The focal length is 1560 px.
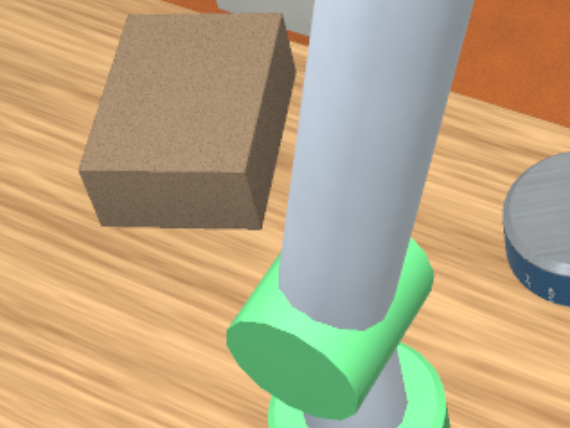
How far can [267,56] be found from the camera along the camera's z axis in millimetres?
889

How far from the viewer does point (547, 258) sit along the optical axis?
78.4 centimetres

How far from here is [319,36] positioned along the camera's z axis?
0.512m

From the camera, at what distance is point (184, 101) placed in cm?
87.7

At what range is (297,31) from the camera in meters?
2.289

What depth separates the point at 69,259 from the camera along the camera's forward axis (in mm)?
885

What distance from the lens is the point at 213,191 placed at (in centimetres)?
85.3

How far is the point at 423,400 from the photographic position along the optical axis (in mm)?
743
